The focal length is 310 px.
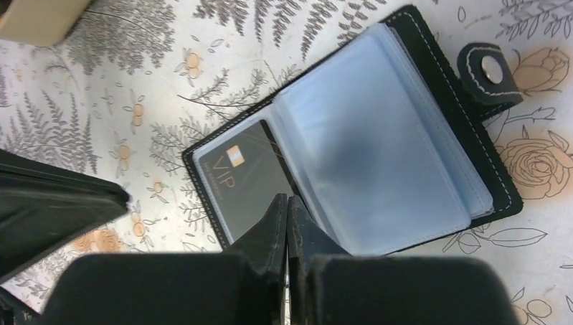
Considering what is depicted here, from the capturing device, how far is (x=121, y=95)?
0.233 metres

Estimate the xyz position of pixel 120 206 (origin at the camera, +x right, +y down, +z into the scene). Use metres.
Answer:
(-0.077, 0.021, 0.145)

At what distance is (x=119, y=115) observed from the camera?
0.236 metres

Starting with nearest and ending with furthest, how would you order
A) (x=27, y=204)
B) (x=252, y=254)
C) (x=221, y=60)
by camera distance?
(x=252, y=254) < (x=27, y=204) < (x=221, y=60)

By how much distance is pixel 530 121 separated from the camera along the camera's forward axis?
12.6cm

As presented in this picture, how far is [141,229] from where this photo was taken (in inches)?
9.36

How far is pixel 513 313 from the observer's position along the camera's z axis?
30 mm

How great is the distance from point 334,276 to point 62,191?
5.69 inches

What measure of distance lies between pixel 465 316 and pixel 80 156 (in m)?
0.302

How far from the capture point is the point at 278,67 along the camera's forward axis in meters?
0.174

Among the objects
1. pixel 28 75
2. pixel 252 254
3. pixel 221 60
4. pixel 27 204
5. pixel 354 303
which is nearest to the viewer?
pixel 354 303

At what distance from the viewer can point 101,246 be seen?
263 millimetres

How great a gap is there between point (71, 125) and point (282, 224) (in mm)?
248

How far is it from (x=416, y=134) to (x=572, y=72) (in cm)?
6.2

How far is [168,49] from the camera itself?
0.208 metres

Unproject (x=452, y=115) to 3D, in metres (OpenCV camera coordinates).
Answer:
(0.072, -0.021, 0.134)

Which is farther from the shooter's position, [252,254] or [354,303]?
[252,254]

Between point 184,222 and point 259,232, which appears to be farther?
point 184,222

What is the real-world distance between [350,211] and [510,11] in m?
0.109

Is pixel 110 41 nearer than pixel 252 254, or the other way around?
pixel 252 254

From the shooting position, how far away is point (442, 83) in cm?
13.4

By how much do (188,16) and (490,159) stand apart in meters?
0.188

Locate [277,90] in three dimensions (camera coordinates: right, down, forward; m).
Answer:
(-0.005, -0.040, 0.175)
